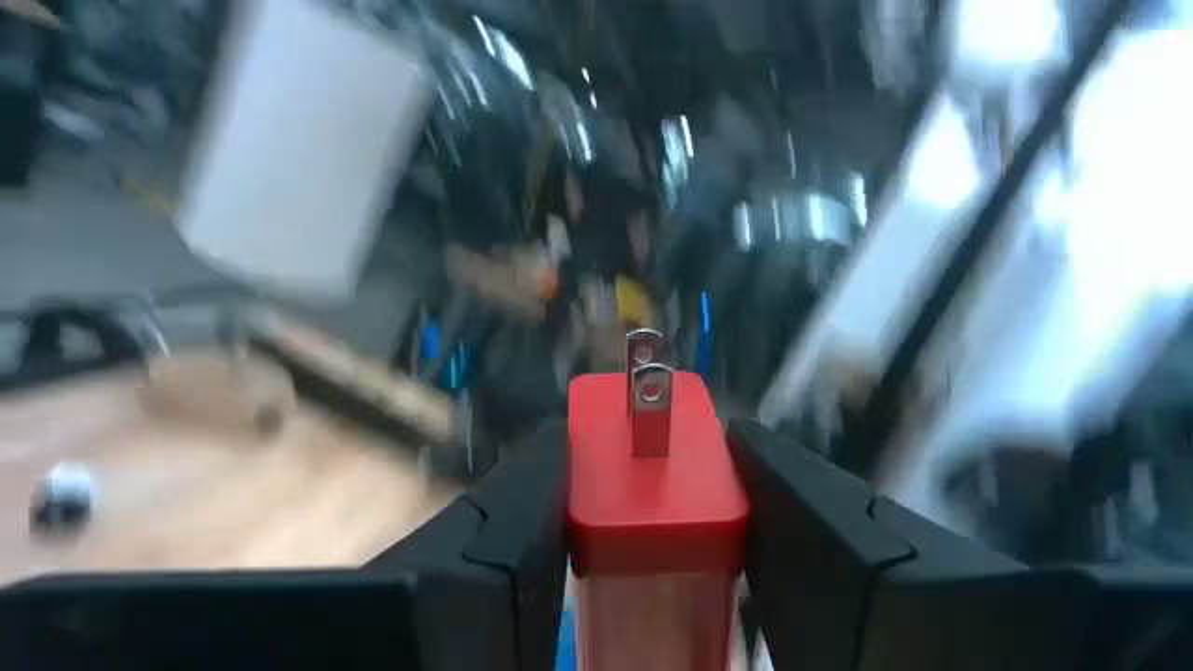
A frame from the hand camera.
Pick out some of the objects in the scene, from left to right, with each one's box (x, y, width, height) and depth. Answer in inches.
light wooden object: [0, 371, 457, 214]; 23.4 in
black and white ball: [30, 462, 67, 71]; 16.4 in
light wooden object: [140, 352, 156, 88]; 24.9 in
white board: [177, 0, 254, 300]; 20.7 in
light wooden object: [246, 308, 211, 136]; 33.5 in

